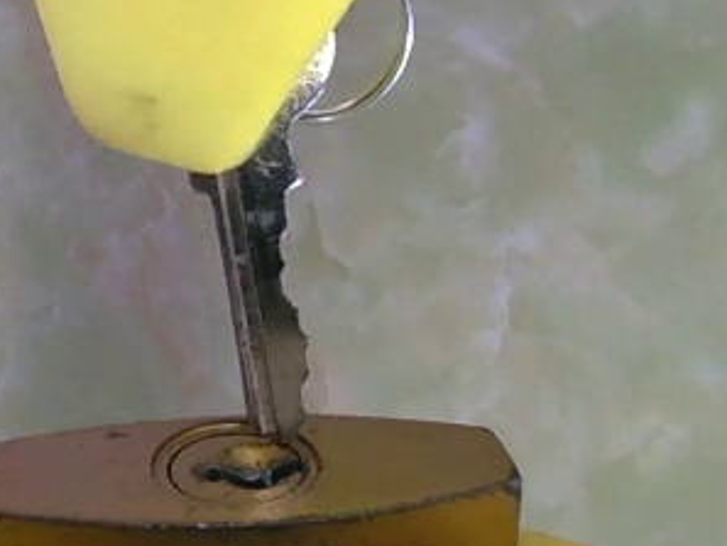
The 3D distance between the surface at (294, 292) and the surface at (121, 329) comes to 62 mm.
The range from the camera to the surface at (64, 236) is 327 mm.
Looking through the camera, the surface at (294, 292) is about 295 mm away.
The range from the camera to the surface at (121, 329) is 310 mm.
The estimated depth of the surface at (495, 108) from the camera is 292 mm.
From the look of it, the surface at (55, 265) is 326 mm from the camera.
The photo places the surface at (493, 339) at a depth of 273 mm.
